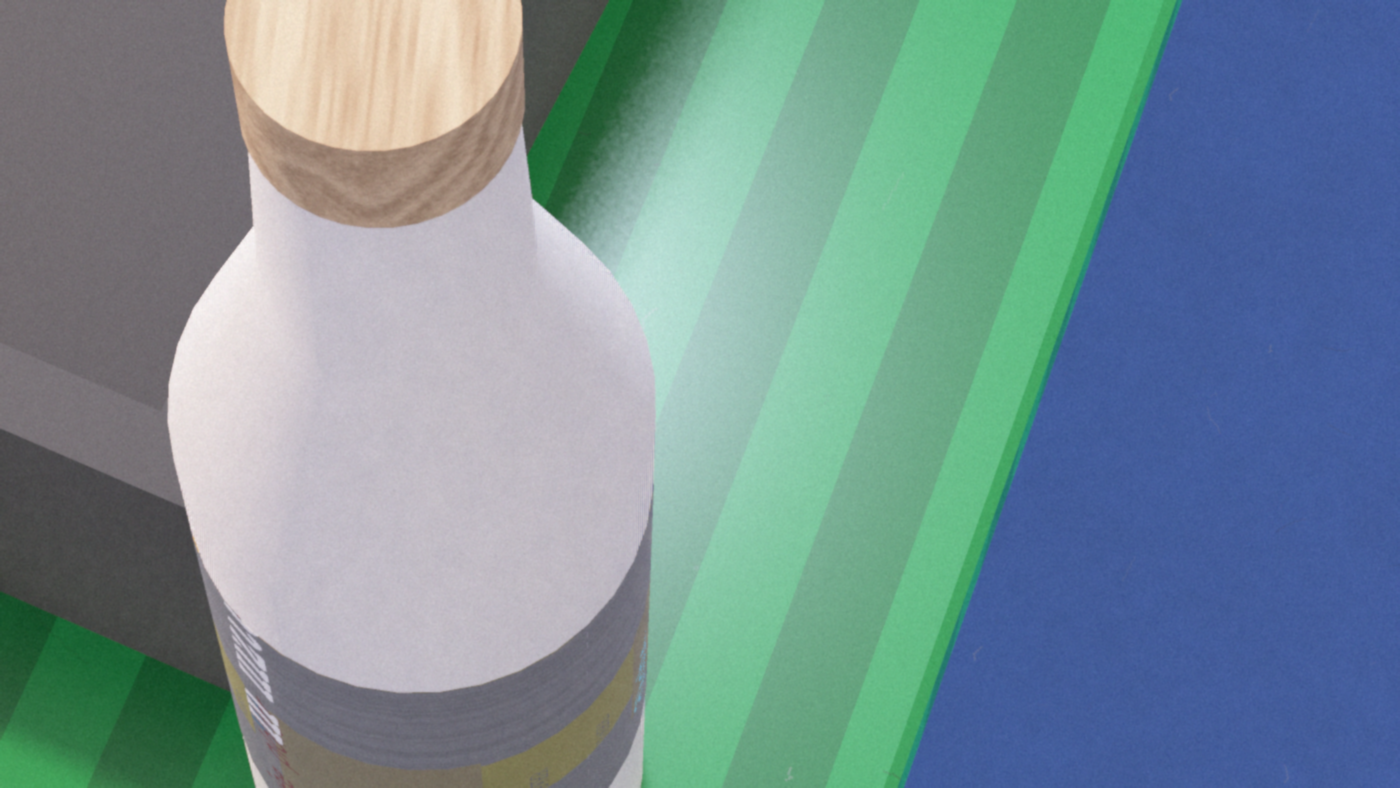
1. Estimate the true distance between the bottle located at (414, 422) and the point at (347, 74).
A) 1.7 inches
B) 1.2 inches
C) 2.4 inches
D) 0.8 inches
C)
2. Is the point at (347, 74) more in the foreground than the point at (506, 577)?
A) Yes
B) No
A)
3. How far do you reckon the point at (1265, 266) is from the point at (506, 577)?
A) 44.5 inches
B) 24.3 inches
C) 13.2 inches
A)
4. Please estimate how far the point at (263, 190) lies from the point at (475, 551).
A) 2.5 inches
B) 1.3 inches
A)
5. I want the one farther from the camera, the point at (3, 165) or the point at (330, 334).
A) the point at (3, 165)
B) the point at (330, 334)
A)
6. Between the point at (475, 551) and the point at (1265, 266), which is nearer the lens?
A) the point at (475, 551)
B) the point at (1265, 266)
A)
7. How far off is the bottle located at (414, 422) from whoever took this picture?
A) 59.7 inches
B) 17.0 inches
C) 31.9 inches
B)
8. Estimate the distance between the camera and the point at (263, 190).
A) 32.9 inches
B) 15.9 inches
B)
